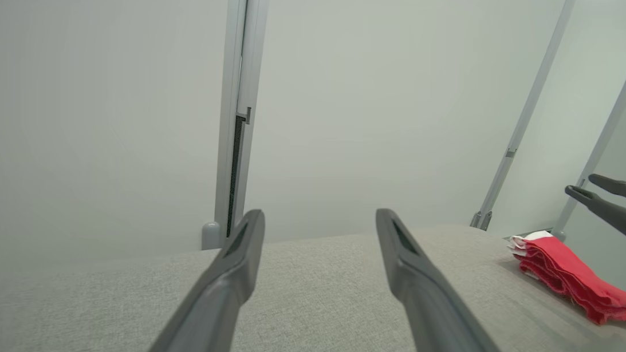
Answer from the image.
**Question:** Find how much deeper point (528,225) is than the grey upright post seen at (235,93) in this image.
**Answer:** 721 millimetres

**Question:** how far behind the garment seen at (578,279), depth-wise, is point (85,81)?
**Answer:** 140 millimetres

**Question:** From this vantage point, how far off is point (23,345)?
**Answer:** 181 millimetres

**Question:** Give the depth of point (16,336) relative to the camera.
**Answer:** 187 millimetres

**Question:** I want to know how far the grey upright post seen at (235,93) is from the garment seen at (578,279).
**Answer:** 618 millimetres

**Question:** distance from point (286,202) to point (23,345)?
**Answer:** 541 millimetres

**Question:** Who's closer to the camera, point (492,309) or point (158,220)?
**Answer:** point (492,309)

